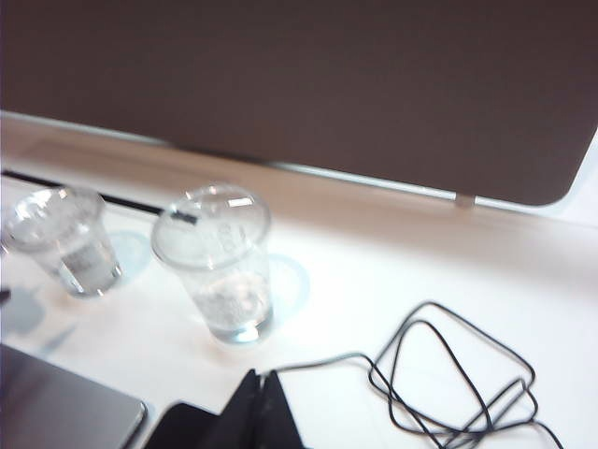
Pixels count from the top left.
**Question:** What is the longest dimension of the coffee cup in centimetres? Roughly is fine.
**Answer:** 12

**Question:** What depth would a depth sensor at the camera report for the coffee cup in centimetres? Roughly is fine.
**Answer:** 41

